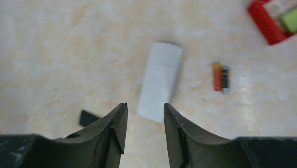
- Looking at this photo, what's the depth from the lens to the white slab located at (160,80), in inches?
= 10.0
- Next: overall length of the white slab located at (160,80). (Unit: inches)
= 5.2
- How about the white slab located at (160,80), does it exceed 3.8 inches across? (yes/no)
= no
